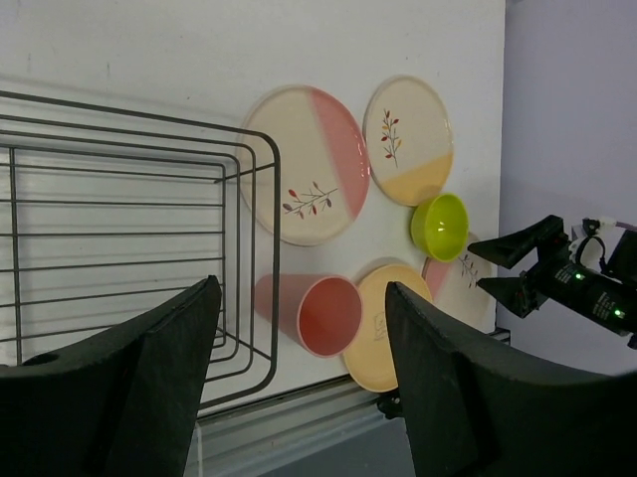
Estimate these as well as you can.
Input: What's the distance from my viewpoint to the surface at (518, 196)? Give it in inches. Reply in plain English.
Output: The camera is separated from the surface at (518, 196) by 32.8 in.
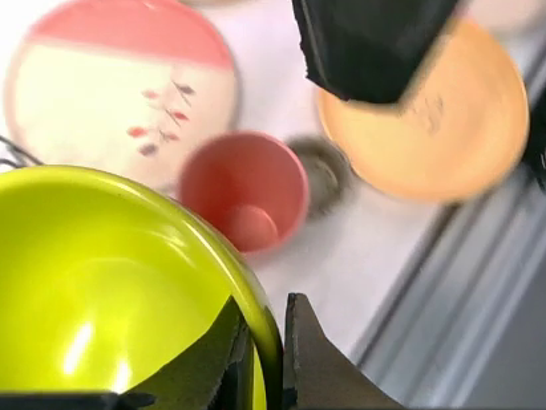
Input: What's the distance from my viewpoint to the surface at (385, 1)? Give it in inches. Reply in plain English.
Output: The camera is separated from the surface at (385, 1) by 2.7 in.
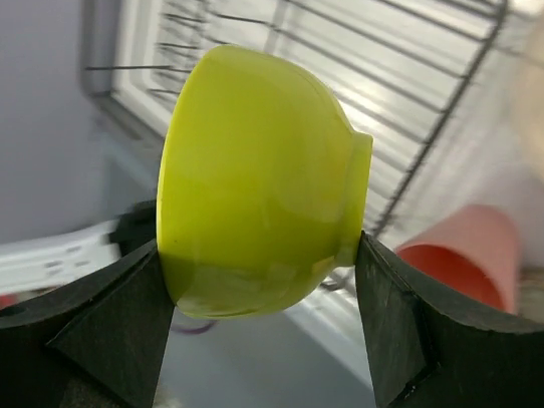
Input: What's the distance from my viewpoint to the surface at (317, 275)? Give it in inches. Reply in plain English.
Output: The camera is separated from the surface at (317, 275) by 5.3 in.
